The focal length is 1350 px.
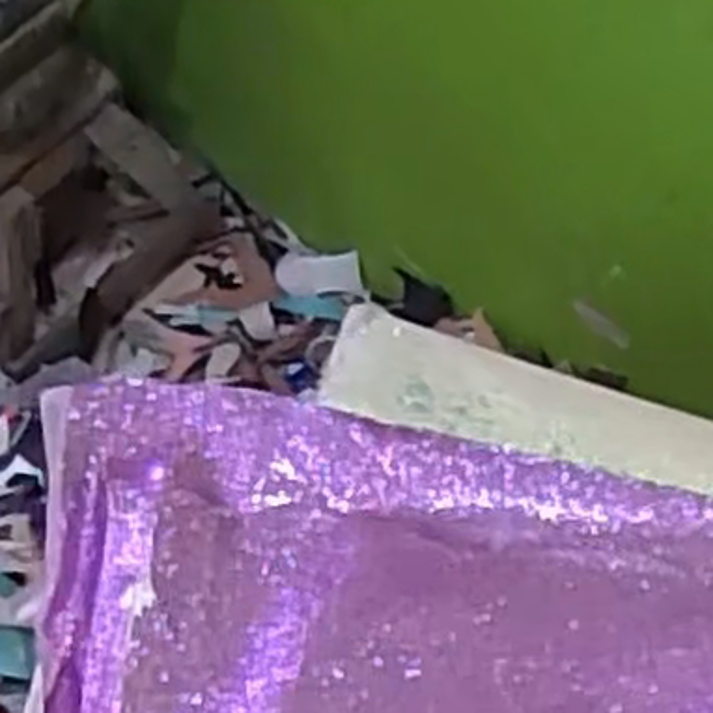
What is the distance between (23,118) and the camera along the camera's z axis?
45.76 inches

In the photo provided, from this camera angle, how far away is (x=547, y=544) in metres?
0.575

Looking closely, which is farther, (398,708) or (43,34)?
(43,34)

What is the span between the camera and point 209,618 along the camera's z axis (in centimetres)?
55.1

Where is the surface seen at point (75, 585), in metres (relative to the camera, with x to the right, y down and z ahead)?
(-0.120, 0.097, 0.572)

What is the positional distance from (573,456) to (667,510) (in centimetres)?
4.6

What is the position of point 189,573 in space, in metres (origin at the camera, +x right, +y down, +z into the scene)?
(-0.070, 0.092, 0.566)

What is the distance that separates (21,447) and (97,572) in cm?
87.7

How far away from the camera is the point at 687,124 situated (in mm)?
1077

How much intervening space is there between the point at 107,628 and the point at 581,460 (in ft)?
0.708

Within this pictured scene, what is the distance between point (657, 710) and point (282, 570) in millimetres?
162

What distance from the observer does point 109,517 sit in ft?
1.899

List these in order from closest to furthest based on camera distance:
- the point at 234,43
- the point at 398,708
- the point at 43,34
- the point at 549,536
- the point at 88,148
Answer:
the point at 398,708 → the point at 549,536 → the point at 43,34 → the point at 88,148 → the point at 234,43

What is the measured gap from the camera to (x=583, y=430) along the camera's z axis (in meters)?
0.606

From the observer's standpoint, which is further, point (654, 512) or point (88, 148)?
point (88, 148)

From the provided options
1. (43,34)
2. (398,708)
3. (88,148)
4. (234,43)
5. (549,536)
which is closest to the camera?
(398,708)

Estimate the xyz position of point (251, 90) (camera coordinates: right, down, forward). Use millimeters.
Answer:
(-114, -287, 1469)

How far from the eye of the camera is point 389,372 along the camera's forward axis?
2.017ft

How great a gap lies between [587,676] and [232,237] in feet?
3.585

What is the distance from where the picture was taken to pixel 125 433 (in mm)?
605

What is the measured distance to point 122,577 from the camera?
22.14 inches

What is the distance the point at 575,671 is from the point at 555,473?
93 mm

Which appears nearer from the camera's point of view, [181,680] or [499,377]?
[181,680]
